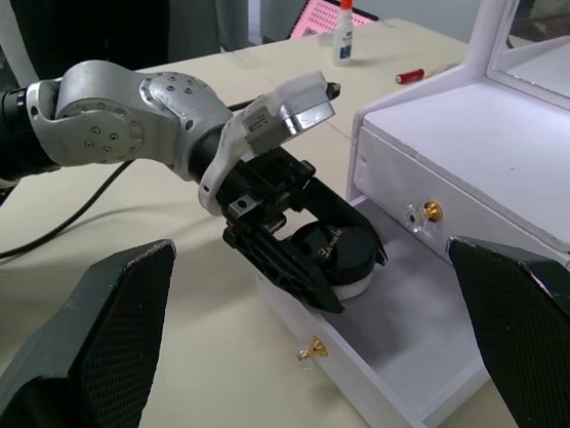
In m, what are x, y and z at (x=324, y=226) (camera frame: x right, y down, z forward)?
(0.027, 0.008, 0.276)

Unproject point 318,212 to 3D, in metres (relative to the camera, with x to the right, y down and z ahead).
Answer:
(0.023, -0.001, 0.284)

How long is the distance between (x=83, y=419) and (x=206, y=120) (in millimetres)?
228

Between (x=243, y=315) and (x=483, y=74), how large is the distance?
280 mm

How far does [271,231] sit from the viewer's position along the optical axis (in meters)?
0.268

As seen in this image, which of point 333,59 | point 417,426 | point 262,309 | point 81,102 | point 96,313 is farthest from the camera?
point 333,59

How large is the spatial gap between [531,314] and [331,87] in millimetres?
176

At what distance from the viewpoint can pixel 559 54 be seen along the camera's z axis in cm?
36.7

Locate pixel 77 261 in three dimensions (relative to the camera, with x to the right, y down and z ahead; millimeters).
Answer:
(-181, 41, 351)

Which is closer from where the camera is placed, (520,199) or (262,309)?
(520,199)

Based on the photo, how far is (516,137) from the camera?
27.1 cm

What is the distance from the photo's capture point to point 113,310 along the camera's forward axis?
6.6 centimetres

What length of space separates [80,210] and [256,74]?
1.291 ft

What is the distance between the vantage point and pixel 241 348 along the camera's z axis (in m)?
0.287

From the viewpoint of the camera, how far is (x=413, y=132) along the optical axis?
27.5 centimetres

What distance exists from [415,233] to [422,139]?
6.3cm

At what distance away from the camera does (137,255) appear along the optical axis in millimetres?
81

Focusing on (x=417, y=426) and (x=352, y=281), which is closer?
(x=417, y=426)

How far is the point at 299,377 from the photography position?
0.891 ft

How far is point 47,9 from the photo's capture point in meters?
0.840

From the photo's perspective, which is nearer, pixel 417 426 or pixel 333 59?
pixel 417 426

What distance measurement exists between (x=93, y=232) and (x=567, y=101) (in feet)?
1.331

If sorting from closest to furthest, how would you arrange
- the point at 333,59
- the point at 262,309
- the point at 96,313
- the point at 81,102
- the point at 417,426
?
the point at 96,313, the point at 417,426, the point at 81,102, the point at 262,309, the point at 333,59
